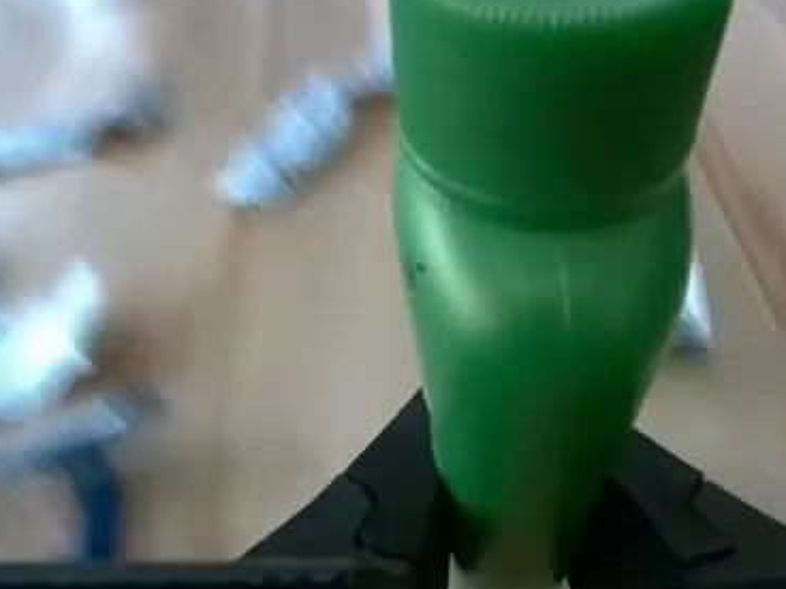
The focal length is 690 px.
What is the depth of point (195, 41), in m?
0.279
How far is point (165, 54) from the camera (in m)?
0.276
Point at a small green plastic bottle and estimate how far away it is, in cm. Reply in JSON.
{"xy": [545, 201], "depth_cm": 4.6}
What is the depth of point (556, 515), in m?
0.072
